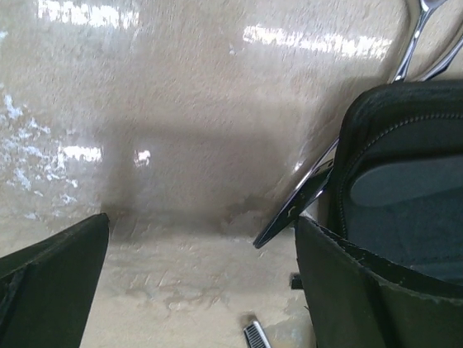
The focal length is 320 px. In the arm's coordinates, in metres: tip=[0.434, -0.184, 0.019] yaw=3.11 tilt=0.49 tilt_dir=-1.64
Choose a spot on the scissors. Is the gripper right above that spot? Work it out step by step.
Scissors: at (422, 6)
Going straight down, the gripper lands at: (200, 218)
Error right in the image: about 0.084 m
Error up in the image: about 0.091 m
Image right, in the arm's axes = (cos(yaw), sin(yaw)) = (cos(3.11), sin(3.11)) = (-1.000, 0.032)
Image up, in the arm's axes = (-sin(yaw), cos(yaw)) = (-0.032, -1.000)
Move = error right * image right + error up * image up = 0.084 * (-1.000, 0.032) + 0.091 * (-0.032, -1.000) = (-0.087, -0.088) m
New position = tip + move = (0.434, -0.184) + (-0.087, -0.088) = (0.347, -0.272) m
Length of the move = sqrt((-0.087)^2 + (-0.088)^2) = 0.124 m
Lined up (within 0.02 m)? 0.124 >= 0.02, so no
